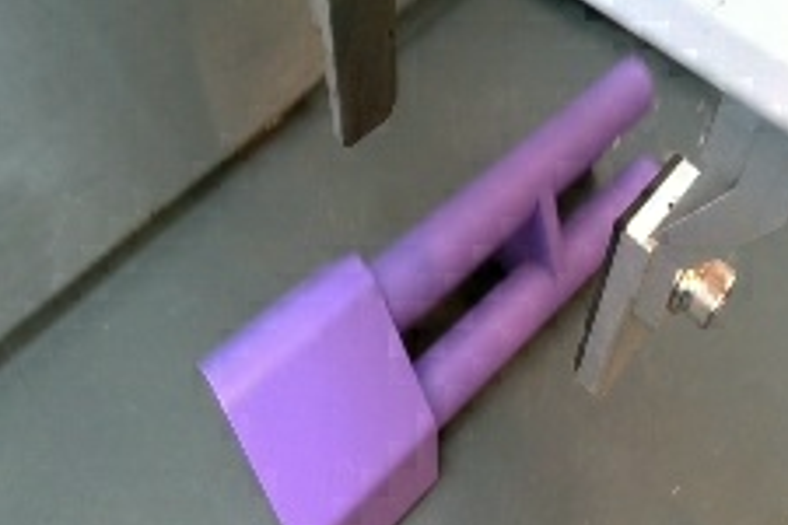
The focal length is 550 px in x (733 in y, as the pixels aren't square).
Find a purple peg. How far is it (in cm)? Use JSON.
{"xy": [323, 400], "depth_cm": 12.5}
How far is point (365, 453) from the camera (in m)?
0.130
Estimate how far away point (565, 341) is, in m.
0.178
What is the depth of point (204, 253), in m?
0.202
